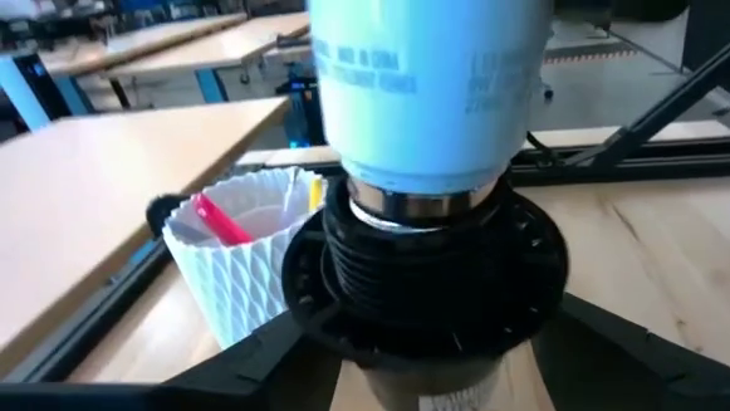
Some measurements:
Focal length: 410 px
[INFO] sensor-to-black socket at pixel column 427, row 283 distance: 73 mm
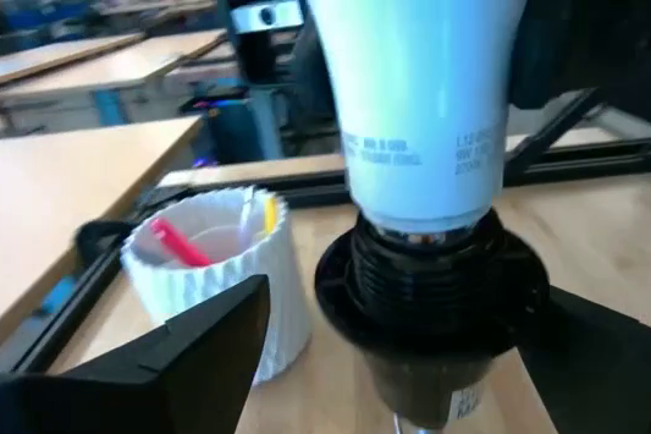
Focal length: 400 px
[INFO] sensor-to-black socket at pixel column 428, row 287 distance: 78 mm
